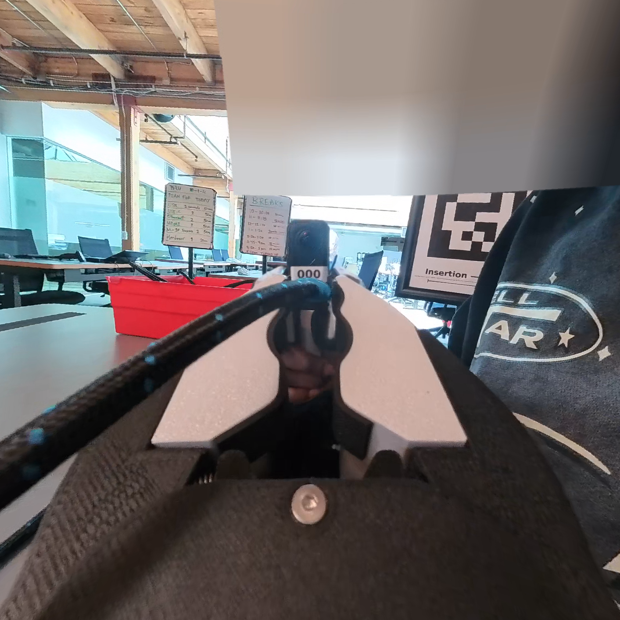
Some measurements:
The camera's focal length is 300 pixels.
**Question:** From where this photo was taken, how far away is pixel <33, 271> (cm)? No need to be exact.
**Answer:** About 208 cm.

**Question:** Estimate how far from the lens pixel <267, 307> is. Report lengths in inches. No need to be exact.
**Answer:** About 3 in.

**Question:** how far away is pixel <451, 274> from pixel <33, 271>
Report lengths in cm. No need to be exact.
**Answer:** About 267 cm.

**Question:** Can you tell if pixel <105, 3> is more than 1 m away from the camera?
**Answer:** Yes.

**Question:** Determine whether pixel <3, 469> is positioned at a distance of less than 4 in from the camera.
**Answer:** Yes.

